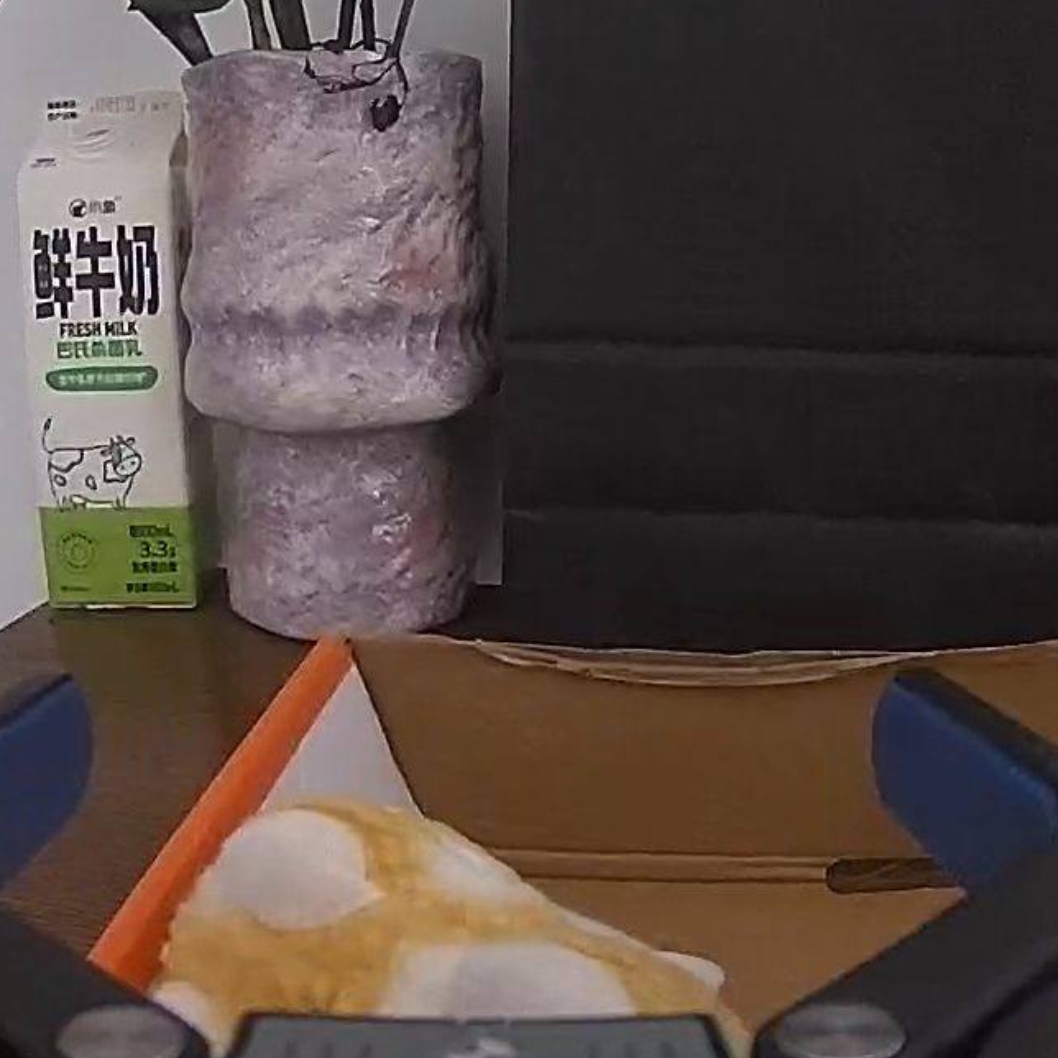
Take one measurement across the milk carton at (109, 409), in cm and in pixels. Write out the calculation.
Physical size ≈ 23.0 cm
Edges: (98, 99), (117, 604)
Apparent size = √((117 - 98)² + (604 - 99)²) = 505 px
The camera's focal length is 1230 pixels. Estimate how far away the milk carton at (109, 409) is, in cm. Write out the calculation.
Depth = focal length · physical size / apparent size = 1230 · 23.0 / 505 = 56.0 cm
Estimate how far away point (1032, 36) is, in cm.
39.8
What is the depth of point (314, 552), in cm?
49.5
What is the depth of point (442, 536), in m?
0.512
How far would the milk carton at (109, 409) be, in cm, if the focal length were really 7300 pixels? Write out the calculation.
Depth = focal length · physical size / apparent size = 7300 · 23.0 / 505 = 332.5 cm
